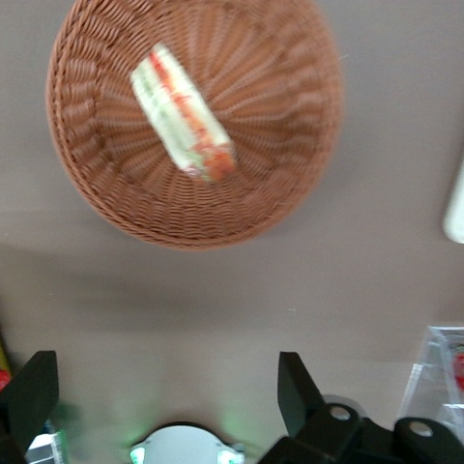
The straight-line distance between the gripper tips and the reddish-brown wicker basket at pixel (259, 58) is 13.1 in.
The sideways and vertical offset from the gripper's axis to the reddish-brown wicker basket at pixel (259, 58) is 3.0 in to the right and 7.8 in up.
